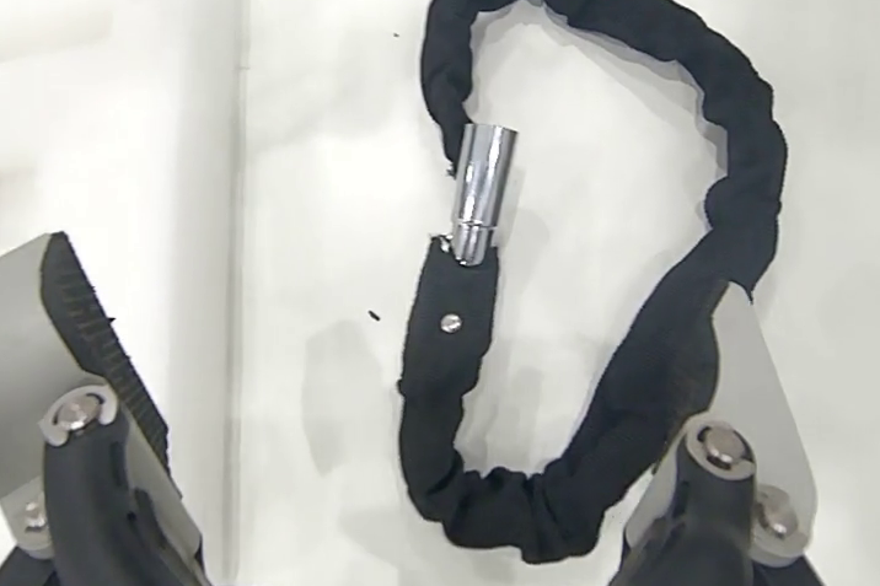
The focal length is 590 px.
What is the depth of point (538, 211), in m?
0.231
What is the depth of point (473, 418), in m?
0.207
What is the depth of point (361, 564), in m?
0.197
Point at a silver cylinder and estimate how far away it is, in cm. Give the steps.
Location: (478, 186)
Edges: (465, 266), (491, 124)
Apparent size = sqrt((491 - 465)**2 + (266 - 124)**2) = 144 px
Real size ~ 4.8 cm
Distance from the camera = focal length * real size / apparent size = 590 * 4.8 / 144 = 19.7 cm
